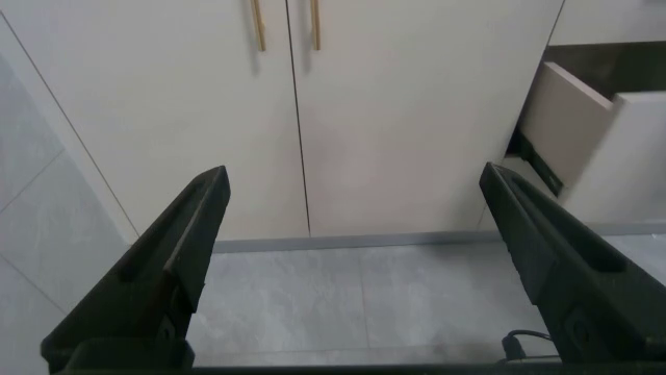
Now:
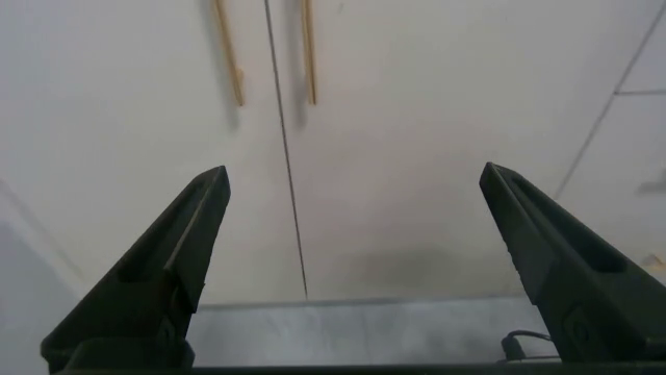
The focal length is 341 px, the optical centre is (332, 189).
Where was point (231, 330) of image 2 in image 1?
[243, 267]
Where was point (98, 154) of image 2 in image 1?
[151, 91]
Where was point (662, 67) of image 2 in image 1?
[578, 25]
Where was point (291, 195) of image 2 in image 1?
[298, 131]
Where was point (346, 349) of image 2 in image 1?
[342, 281]
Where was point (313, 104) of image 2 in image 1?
[318, 50]
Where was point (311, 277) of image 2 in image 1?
[313, 212]
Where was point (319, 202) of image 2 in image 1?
[320, 138]
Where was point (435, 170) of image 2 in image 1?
[411, 110]
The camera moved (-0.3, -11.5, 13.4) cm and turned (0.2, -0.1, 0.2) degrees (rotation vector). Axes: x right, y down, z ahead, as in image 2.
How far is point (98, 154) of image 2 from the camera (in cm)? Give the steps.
Match in image 1: (151, 91)
Lens distortion: small
With the camera's turn undone = (151, 91) rotated by (-0.2, 0.1, -0.2) degrees = (152, 93)
Parallax in y = 93 − 154 = -61 px
Pixels from centre = 93 − 189 = -96 px
Depth = (focal length × move down − pixels from centre × move ahead) / parallax = (341 × (-11.5) − (-96) × 13.4) / (-61) = (-3921.5 − (-1286.4)) / (-61) = -2635.1 / (-61) = 43.2 cm
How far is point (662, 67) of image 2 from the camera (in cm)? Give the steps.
Match in image 1: (578, 25)
Lens distortion: small
With the camera's turn undone = (578, 25) rotated by (-0.2, 0.1, -0.2) degrees = (578, 25)
Parallax in x = 578 − 662 = -84 px
Pixels from centre = 578 − 332 = 246 px
Depth = (focal length × move right − pixels from centre × move ahead) / parallax = (341 × (-0.3) − 246 × 13.4) / (-84) = (-102.3 − 3296.4) / (-84) = -3398.7 / (-84) = 40.5 cm
